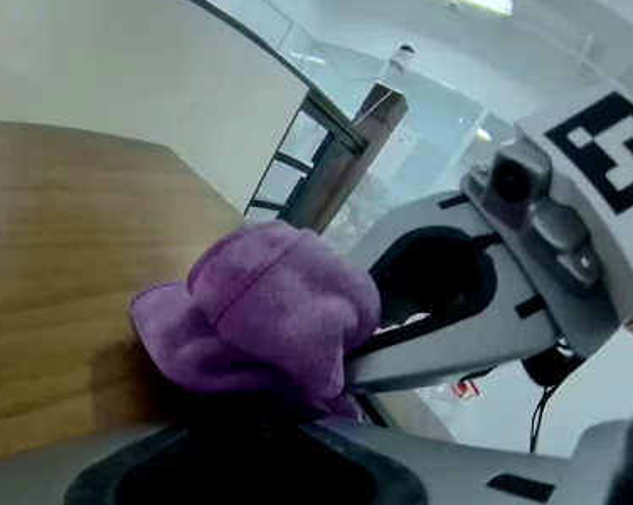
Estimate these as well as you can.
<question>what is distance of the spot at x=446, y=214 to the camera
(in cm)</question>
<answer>13.7</answer>
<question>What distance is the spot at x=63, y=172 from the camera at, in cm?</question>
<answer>16.4</answer>
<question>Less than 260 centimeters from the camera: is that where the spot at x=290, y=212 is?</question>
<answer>yep</answer>
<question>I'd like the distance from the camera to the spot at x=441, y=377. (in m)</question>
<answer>0.098</answer>
